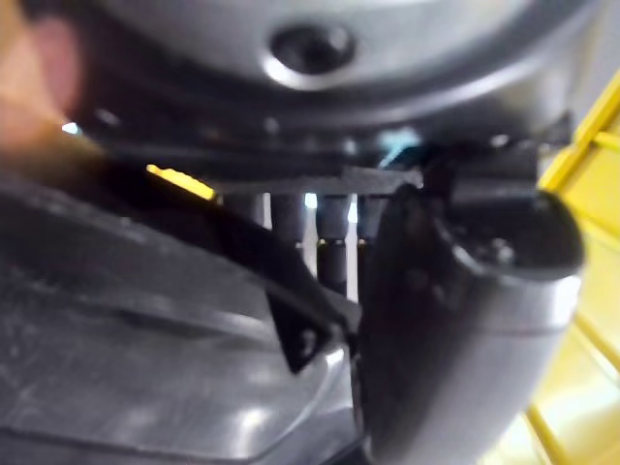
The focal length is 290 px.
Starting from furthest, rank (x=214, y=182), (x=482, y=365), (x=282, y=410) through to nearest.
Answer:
(x=282, y=410)
(x=214, y=182)
(x=482, y=365)

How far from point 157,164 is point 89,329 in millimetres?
44

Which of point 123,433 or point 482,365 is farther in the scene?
point 123,433

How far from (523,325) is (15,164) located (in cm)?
9.1

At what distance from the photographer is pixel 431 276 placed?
0.163 feet

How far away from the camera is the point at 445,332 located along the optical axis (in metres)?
0.05

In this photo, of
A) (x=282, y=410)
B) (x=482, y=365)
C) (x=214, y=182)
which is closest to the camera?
(x=482, y=365)

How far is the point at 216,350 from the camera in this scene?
0.09 meters

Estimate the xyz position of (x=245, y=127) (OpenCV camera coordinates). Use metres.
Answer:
(-0.014, -0.021, 0.052)

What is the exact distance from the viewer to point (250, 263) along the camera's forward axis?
8.1cm

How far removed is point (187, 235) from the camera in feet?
0.24

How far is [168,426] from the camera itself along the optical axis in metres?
0.08

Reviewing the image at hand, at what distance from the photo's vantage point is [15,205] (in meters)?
0.05

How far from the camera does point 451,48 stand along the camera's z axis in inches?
1.69

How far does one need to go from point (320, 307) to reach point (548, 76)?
0.07 metres

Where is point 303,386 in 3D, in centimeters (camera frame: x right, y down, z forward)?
(-0.7, 4.5, 9.4)

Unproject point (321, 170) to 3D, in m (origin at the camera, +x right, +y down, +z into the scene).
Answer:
(-0.001, -0.016, 0.061)

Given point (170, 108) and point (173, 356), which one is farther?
point (173, 356)

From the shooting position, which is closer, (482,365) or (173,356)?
(482,365)

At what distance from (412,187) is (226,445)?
9.8 cm

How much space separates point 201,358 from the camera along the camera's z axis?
0.09m

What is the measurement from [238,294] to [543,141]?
0.256 feet

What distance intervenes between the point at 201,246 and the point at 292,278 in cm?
2.8
